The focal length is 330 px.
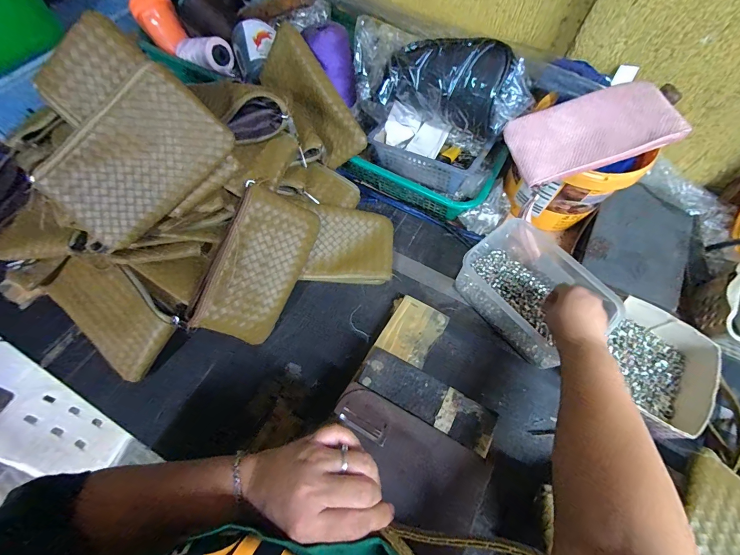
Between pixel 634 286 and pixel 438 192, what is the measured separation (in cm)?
32.9

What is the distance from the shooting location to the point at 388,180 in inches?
22.69

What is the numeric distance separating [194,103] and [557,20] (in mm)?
570

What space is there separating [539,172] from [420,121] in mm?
215

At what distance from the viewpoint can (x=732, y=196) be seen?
0.574 meters

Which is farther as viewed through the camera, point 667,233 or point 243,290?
point 667,233

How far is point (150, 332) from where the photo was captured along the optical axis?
0.412 m

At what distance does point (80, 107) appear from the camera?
0.369 m

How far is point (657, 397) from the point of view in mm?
442

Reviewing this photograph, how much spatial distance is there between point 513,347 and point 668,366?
21.3 cm

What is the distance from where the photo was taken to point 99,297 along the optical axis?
1.457 feet

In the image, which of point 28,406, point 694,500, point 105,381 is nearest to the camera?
point 694,500

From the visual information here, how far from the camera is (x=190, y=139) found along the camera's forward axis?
38.0 centimetres

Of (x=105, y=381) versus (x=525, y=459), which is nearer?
(x=525, y=459)

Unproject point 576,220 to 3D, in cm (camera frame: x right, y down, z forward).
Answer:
(35.5, -9.9, 56.4)

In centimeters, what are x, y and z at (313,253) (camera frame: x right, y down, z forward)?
(-8.5, -3.6, 49.5)

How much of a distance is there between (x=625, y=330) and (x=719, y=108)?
1.158 ft

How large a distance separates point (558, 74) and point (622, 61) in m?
0.090

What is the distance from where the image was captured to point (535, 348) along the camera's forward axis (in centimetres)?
46.6

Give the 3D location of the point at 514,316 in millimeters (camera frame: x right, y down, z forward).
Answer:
(210, 57, 478)

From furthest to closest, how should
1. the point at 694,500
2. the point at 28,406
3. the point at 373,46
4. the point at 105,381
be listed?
the point at 28,406 > the point at 373,46 > the point at 105,381 > the point at 694,500

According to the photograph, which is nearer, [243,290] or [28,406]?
[243,290]

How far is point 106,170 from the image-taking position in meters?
0.374
